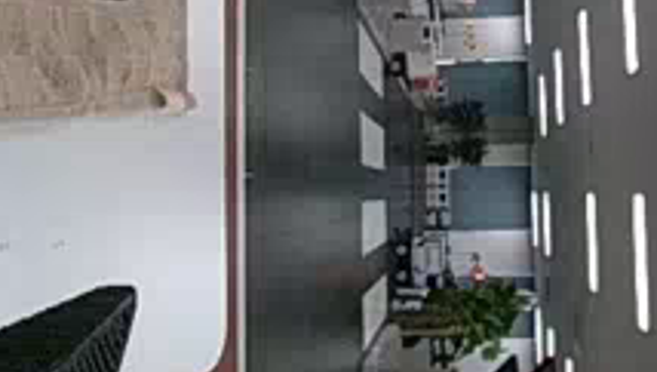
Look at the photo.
what's the real distance the point at (446, 318) to the point at (373, 158)
About 2.59 m.

depth check: the point at (308, 210) beyond the point at (474, 275)? Reply YES or NO.
NO

How far does the camera sit from the point at (446, 318)?
Its depth is about 8.77 m.

i need the depth for the point at (311, 139)
That's 4.73 m.

